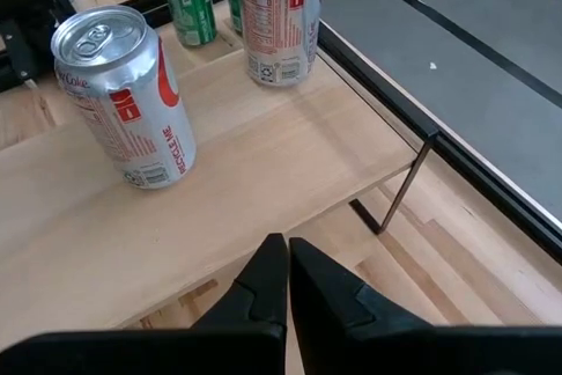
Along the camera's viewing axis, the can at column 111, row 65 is 0.206m out.
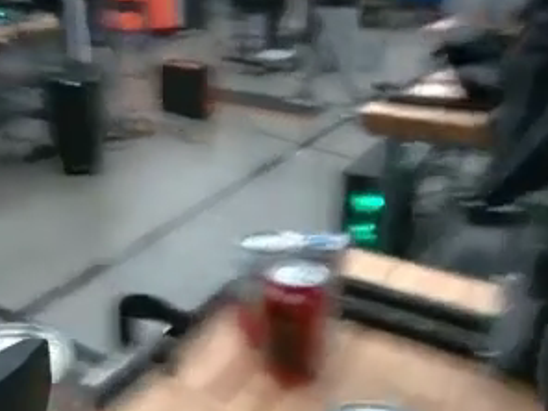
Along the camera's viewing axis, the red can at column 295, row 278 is 0.596m out.
